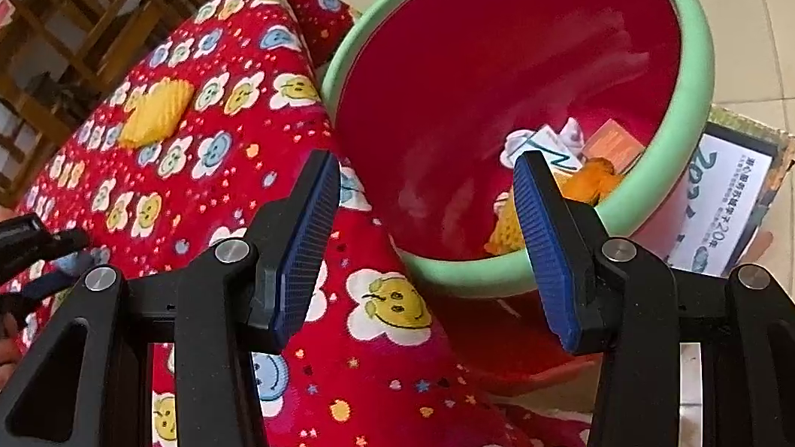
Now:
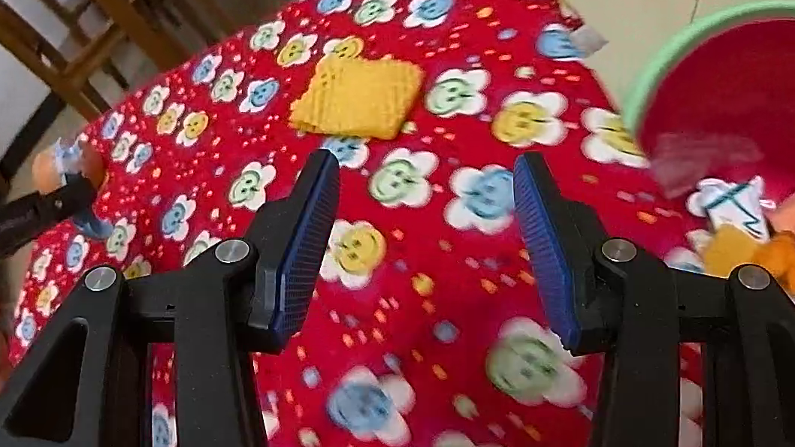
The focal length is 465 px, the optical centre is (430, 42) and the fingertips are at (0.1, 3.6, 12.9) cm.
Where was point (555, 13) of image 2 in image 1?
[279, 18]
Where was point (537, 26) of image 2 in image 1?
[264, 30]
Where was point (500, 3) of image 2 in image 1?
[247, 22]
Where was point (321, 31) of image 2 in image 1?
[149, 81]
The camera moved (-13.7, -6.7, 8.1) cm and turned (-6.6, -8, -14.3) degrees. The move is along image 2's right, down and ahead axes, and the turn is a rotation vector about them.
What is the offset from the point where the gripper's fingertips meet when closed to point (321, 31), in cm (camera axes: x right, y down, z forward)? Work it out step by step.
Same point in image 1: (149, 81)
Lens distortion: too large to triangulate
Depth ≈ 37.0 cm
Right of the camera ≈ -8.9 cm
Down from the camera ≈ -0.8 cm
From the fingertips = (right, down, depth) - fingertips = (-8.9, -0.8, 37.0) - (0.1, 3.6, 12.9) = (-9.0, -4.4, 24.1) cm
If I closed now, would that point be between the fingertips? no
